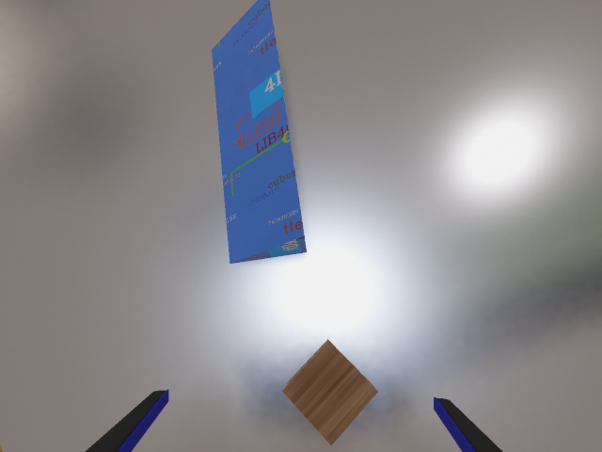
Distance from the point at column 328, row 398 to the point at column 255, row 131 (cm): 14
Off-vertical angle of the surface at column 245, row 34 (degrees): 49
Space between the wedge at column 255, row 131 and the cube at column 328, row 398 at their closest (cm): 5
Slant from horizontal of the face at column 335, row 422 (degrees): 0
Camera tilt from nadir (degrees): 16
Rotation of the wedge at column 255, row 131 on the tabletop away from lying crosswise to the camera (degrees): 82
